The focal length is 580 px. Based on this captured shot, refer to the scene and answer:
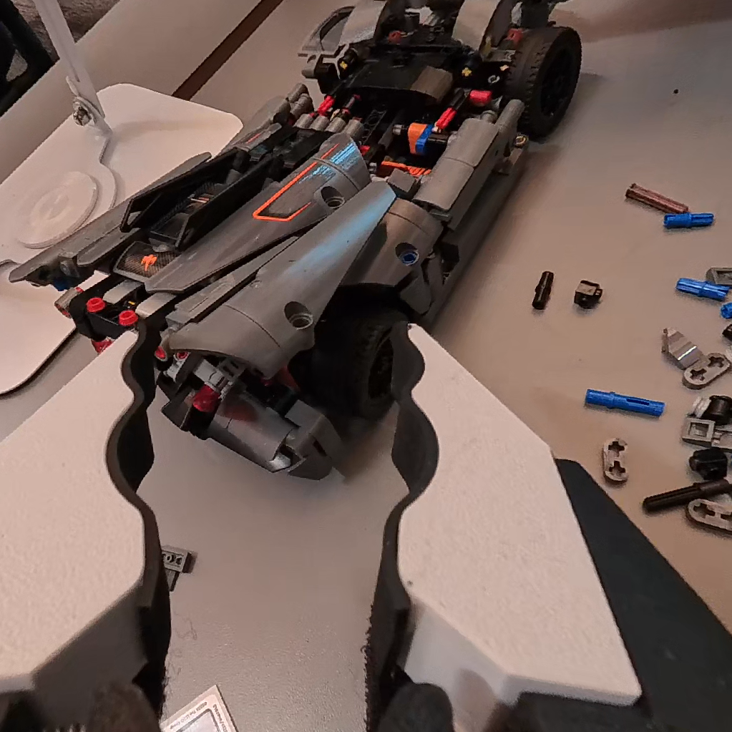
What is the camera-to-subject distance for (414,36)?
11.32 inches

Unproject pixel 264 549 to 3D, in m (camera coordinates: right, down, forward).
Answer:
(-0.041, 0.073, 0.220)

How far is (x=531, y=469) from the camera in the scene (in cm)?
9.4

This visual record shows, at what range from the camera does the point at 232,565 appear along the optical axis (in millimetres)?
219

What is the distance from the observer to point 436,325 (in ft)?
0.843

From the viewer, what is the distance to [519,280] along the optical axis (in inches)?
10.21

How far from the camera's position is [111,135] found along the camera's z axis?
37.9cm

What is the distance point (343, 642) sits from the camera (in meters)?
0.198

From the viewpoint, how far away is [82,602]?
63 mm

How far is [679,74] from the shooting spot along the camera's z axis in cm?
29.8

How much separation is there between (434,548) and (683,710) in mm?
29

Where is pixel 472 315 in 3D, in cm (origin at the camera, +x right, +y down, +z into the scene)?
(4.3, -2.0, 25.5)

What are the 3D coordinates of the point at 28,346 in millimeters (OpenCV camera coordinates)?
(-190, -10, 298)
